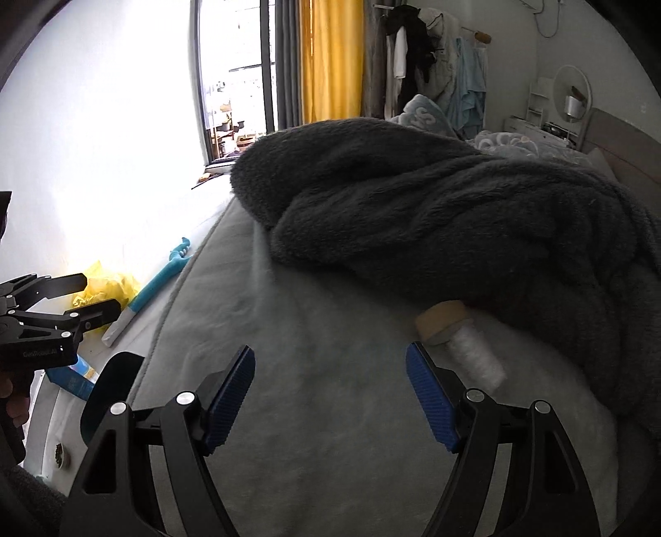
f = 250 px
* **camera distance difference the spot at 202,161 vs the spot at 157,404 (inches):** 69.5
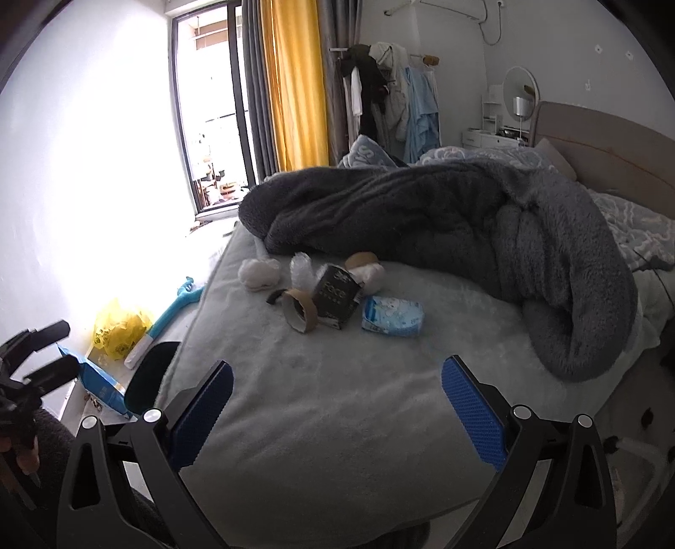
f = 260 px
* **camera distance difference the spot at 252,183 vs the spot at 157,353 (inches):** 69.1
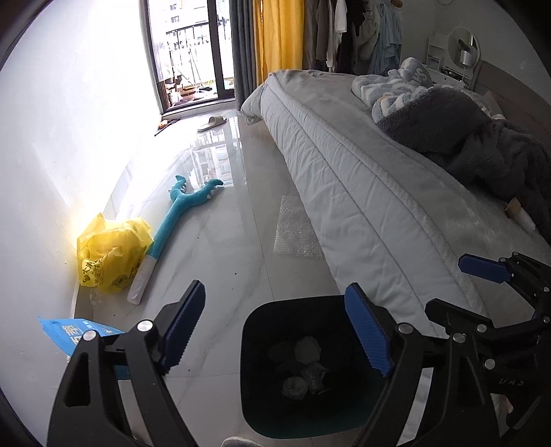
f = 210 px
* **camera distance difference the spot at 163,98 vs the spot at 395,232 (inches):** 53.6
